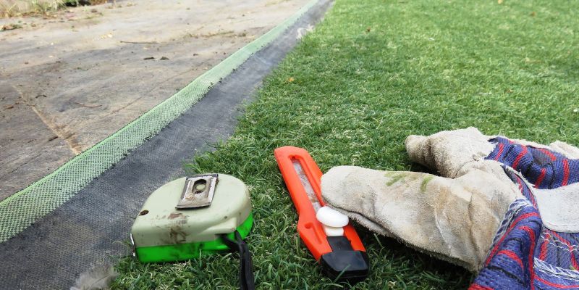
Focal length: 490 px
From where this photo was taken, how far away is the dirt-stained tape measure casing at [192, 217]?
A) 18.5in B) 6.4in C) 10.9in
C) 10.9in
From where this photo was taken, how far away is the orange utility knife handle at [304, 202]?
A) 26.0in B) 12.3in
B) 12.3in
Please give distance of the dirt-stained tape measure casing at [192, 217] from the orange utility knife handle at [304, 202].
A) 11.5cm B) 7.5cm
B) 7.5cm
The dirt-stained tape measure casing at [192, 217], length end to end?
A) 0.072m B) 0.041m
A) 0.072m
